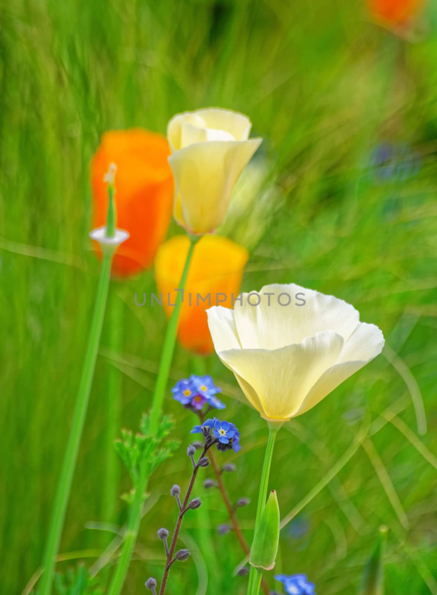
### The pointed green bud located at (266,536) vs pixel (203,184), which is nearer the lens?
the pointed green bud located at (266,536)

### In this picture, how far from the camera is the white poppy petal located at (290,317)? No need to be exact. Don't use digits.
twenty-nine centimetres

### How far is pixel (203,184) located from the white poppy petal located at (290,317)? No need to be exact. Don't use digits.
seven centimetres

### How far into the scene is pixel (5,403), counting from the camera? No need to be exact. Don't use digits.
forty-four centimetres

### Which lies at a shorter distance from the camera: pixel (184,171) or pixel (26,497)?
pixel (184,171)

